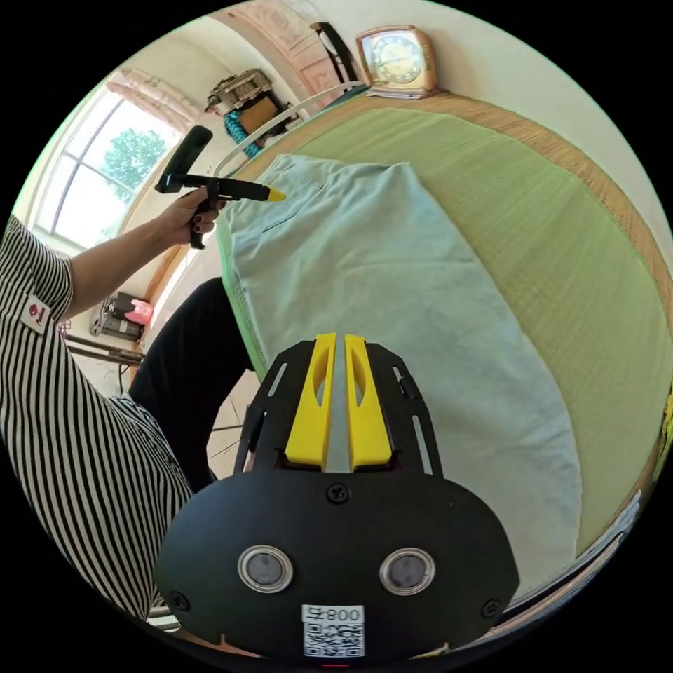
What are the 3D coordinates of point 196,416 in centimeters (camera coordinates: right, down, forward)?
(-28.0, 14.5, 31.2)

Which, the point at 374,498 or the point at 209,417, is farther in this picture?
the point at 209,417

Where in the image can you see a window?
(91, 168)

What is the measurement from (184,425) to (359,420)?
389 millimetres

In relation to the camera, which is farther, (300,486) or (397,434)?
(397,434)

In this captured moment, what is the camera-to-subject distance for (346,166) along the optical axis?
0.306m

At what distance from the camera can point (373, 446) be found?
63 millimetres

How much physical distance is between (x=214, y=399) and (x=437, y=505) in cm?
43.5

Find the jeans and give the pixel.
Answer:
[392,294]

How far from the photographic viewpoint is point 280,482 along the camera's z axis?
0.149 ft

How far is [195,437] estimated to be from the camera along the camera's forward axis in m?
0.295

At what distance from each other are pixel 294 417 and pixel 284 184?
1.662 ft

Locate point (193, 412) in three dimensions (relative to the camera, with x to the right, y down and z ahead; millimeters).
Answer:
(-284, 136, 307)

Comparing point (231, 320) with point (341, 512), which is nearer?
point (341, 512)

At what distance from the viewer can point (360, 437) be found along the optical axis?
66 mm

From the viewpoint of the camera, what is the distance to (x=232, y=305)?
347 millimetres

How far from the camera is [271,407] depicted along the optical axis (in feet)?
0.243

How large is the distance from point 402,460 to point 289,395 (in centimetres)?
5.1

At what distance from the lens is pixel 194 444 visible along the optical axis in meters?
0.287
